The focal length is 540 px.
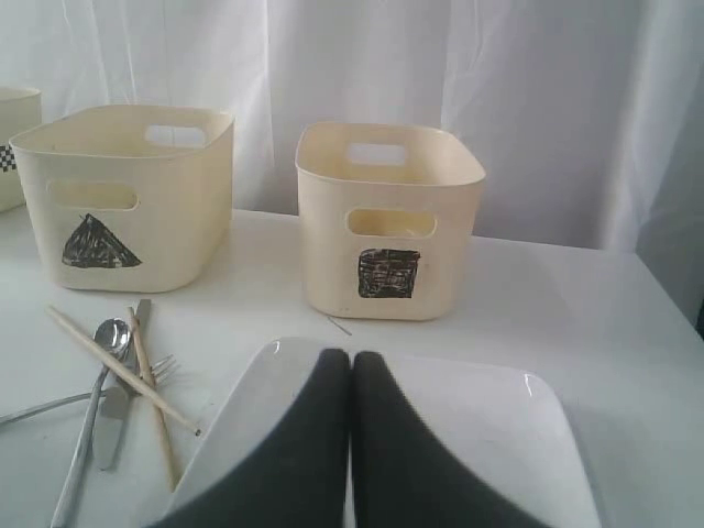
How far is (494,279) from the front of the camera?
24.76 inches

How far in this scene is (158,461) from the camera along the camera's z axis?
1.215 feet

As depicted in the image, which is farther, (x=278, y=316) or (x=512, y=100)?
(x=512, y=100)

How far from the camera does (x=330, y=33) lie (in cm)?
71.9

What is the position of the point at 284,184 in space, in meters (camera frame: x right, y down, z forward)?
(-0.099, -0.085, 0.813)

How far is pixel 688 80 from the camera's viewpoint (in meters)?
0.65

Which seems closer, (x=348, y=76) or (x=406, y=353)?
(x=406, y=353)

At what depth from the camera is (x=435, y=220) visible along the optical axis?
1.638ft

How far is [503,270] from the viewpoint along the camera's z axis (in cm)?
65.3

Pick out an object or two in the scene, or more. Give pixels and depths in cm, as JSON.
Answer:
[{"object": "large white square plate", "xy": [483, 440], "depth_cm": 39.7}]

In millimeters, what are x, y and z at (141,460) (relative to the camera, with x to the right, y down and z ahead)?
(-141, 148, 370)

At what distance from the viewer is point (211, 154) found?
22.37 inches

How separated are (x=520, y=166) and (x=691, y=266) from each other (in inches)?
10.58

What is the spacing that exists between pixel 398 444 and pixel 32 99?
785 mm

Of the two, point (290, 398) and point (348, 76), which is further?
point (348, 76)

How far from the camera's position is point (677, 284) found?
763mm

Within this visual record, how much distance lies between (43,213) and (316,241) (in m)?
0.26

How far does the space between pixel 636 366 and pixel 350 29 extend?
1.694ft
